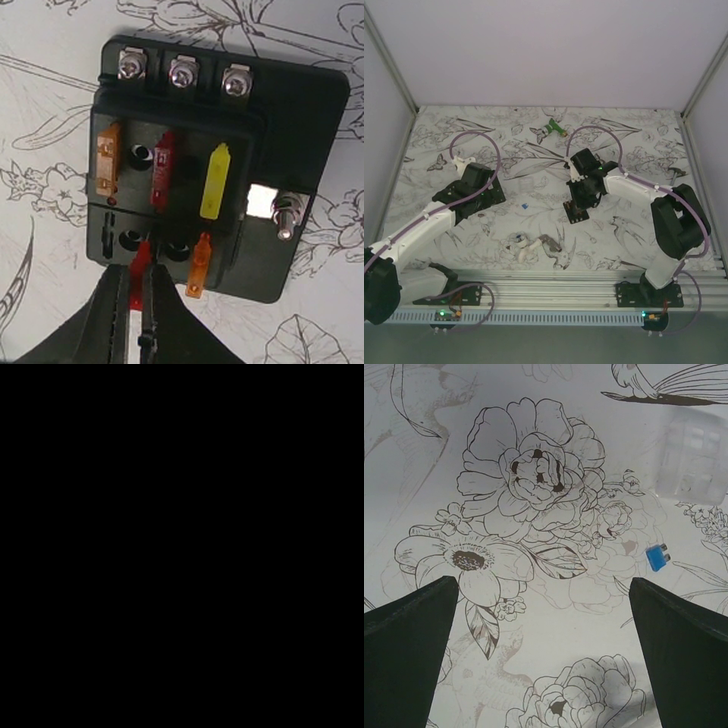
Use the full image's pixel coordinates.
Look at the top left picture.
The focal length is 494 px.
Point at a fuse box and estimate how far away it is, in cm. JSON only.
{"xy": [237, 126], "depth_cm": 13.3}
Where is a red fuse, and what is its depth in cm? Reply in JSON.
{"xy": [140, 263], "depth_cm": 14.2}
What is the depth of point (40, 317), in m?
0.22
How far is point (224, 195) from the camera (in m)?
0.14
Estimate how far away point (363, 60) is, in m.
0.13
